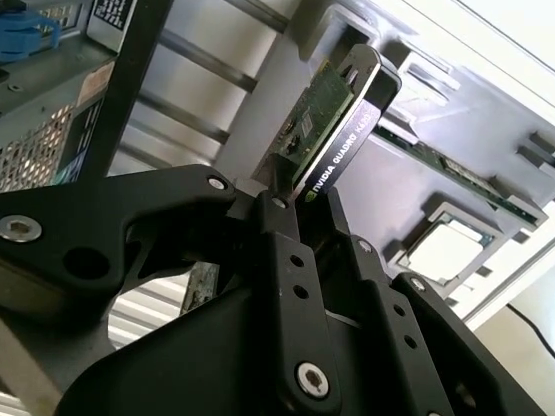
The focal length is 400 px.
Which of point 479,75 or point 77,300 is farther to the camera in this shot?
point 479,75

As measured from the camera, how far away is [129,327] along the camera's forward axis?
0.361 m

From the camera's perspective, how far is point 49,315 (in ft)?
0.208

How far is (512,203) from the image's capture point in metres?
0.246

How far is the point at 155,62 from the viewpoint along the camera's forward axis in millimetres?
233

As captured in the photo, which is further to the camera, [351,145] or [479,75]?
[479,75]

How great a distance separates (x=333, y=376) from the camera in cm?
6.5

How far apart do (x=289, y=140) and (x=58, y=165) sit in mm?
131

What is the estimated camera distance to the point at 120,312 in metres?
0.350

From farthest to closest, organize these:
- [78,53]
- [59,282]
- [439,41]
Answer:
[439,41] → [78,53] → [59,282]

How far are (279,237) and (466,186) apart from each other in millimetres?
182

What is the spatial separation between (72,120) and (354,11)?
15.9 centimetres

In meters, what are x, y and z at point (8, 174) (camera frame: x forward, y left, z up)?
(0.152, 0.104, 0.013)

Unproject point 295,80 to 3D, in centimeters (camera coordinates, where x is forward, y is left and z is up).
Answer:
(23.4, -1.1, 7.6)

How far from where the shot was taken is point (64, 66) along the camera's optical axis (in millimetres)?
170

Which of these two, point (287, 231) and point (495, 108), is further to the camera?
point (495, 108)

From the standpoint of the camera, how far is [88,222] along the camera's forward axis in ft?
0.244

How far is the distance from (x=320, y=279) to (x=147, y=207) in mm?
62

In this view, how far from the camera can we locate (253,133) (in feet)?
0.828

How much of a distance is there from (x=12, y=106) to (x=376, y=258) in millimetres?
128

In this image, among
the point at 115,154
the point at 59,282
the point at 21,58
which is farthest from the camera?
the point at 115,154

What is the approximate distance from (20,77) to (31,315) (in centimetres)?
11.4

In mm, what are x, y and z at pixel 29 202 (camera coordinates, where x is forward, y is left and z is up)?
(72, 45, 1)
